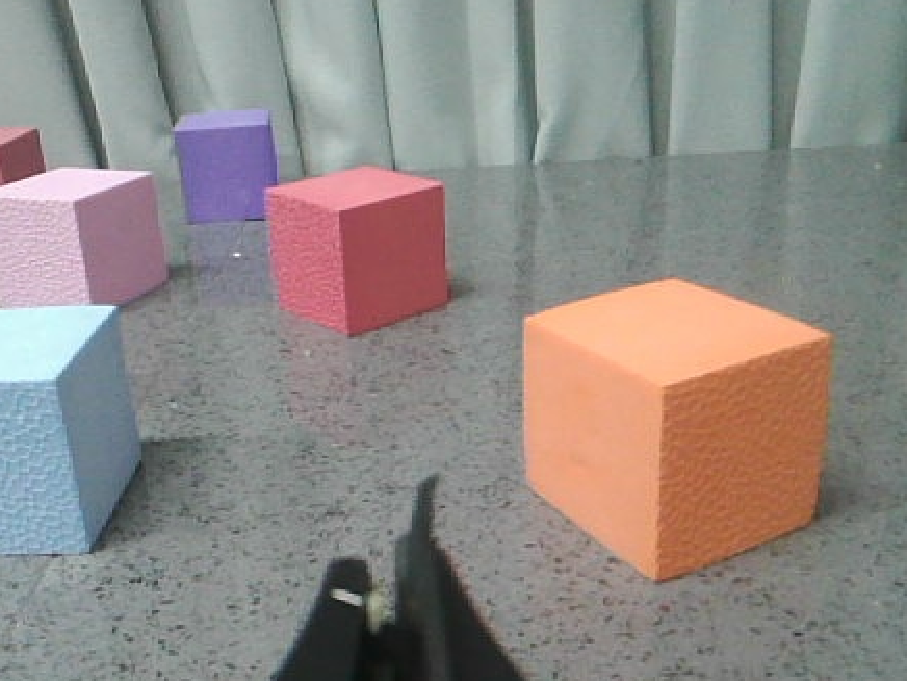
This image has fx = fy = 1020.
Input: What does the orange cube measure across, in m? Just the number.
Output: 0.09
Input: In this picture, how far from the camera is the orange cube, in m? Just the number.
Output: 0.26
